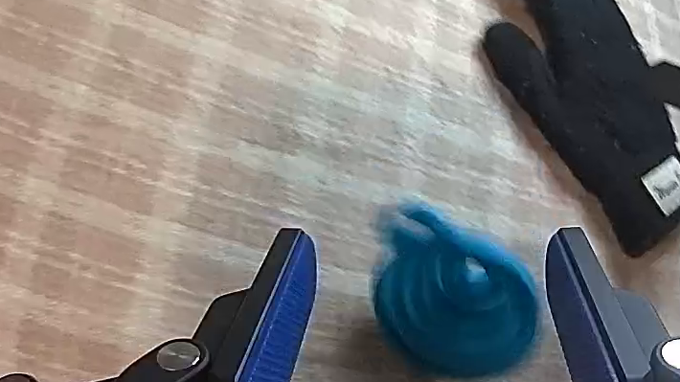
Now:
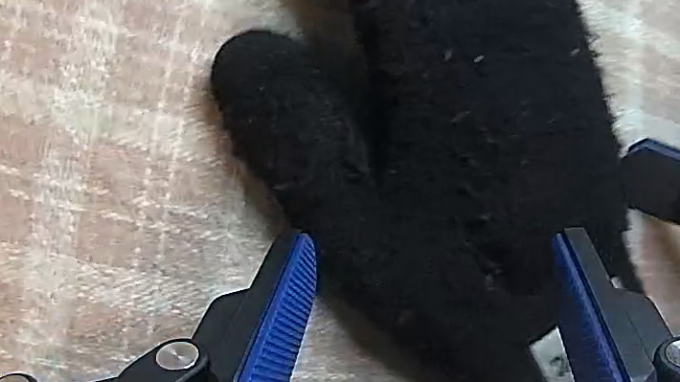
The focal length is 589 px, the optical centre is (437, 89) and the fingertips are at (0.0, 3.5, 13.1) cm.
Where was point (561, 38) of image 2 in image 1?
[627, 41]
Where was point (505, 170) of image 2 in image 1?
[613, 95]
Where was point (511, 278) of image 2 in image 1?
[625, 145]
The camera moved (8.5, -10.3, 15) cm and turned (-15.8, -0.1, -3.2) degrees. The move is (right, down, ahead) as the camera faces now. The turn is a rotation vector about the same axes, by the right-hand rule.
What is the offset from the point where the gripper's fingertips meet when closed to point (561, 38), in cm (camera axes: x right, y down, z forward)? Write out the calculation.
In image 1: (627, 41)
Lens distortion: small
Corrected for the turn = (627, 41) rotated by (15.8, 0.1, 3.2) degrees = (647, -119)
Parallax in y = -119 - 38 = -157 px
Pixels from centre = -119 - 89 = -208 px
Depth = (focal length * move down - pixels from centre * move ahead) / parallax = (589 * (-10.3) - (-208) * 15) / (-157) = (-6066.7 - (-3120)) / (-157) = -2946.7 / (-157) = 18.8 cm
Right of the camera = (x - centre x) * depth / focal length = (561 - 437) * 18.8 / 589 = 4.0 cm
Down from the camera = (y - centre y) * depth / focal length = (38 - 89) * 18.8 / 589 = -1.6 cm
From the fingertips = (right, down, depth) - fingertips = (4.0, -1.6, 18.8) - (0.0, 3.5, 13.1) = (4.0, -5.1, 5.7) cm
Is that point where the fingertips would close? no
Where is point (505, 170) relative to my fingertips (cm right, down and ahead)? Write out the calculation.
In image 1: (613, 95)
Lens distortion: small
Corrected for the turn = (613, 95) rotated by (15.8, 0.1, 3.2) degrees = (624, -61)
Parallax in y = -61 - 170 = -231 px
Pixels from centre = -61 - 89 = -150 px
Depth = (focal length * move down - pixels from centre * move ahead) / parallax = (589 * (-10.3) - (-150) * 15) / (-231) = (-6066.7 - (-2250)) / (-231) = -3816.7 / (-231) = 16.5 cm
Right of the camera = (x - centre x) * depth / focal length = (505 - 437) * 16.5 / 589 = 1.9 cm
Down from the camera = (y - centre y) * depth / focal length = (170 - 89) * 16.5 / 589 = 2.3 cm
From the fingertips = (right, down, depth) - fingertips = (1.9, 2.3, 16.5) - (0.0, 3.5, 13.1) = (1.9, -1.2, 3.4) cm
Is that point where the fingertips would close? no
